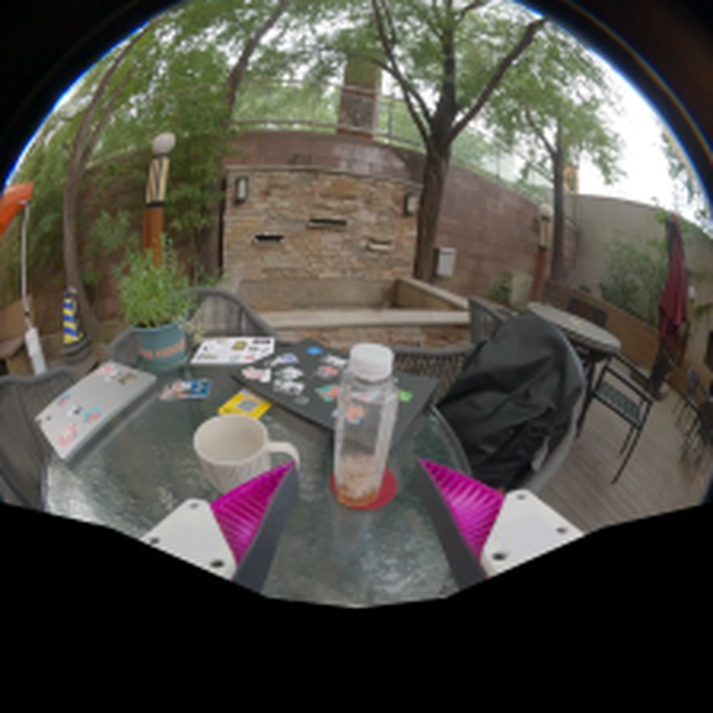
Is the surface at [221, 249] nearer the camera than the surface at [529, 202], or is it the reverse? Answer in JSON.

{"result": "surface at [221, 249]"}

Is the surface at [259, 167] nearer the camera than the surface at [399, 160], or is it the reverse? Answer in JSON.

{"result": "surface at [259, 167]"}

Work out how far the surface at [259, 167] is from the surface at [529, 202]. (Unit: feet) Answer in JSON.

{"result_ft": 12.8}

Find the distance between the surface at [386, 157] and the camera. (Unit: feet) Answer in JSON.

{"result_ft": 9.3}

